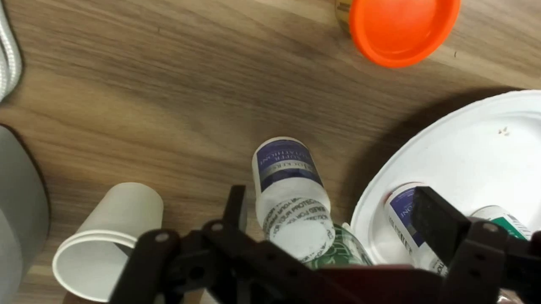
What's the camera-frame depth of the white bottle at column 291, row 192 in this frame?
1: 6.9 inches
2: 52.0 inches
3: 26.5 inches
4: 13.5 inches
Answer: 1
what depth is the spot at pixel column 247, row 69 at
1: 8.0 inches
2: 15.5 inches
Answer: 1
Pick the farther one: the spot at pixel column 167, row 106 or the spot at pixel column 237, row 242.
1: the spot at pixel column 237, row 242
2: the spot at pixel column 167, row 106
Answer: 2
